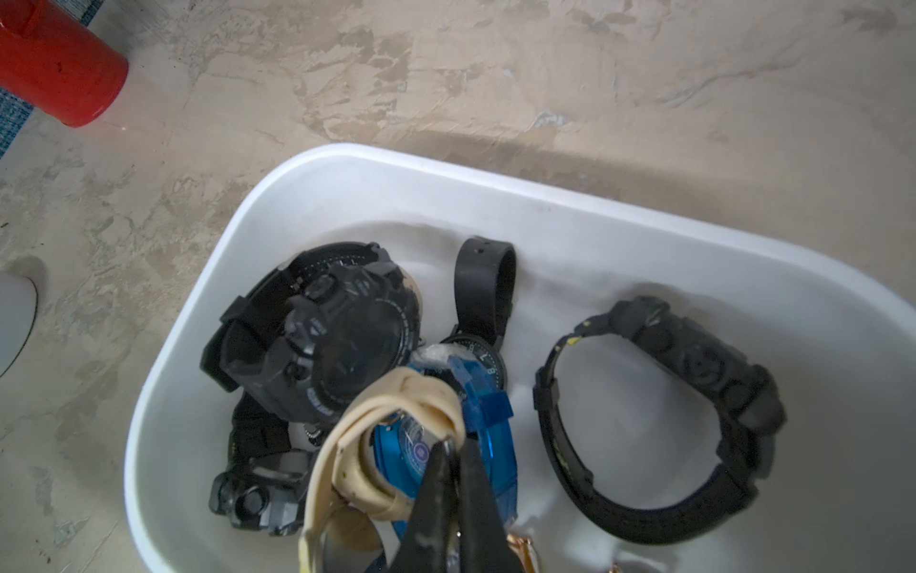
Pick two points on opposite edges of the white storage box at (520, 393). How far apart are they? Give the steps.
Actual size ≈ 14.1 cm
Edge pixels: (520, 180), (520, 531)
Size in pixels = 531 - 180 = 351 px
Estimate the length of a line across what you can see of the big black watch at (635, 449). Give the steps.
Actual size ≈ 7.7 cm
Edge pixels: (589, 519), (712, 335)
Size in pixels = √((712 - 589)² + (519 - 335)²) = 221 px
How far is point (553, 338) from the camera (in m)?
0.161
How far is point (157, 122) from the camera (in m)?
0.304
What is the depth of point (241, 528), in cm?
12.3
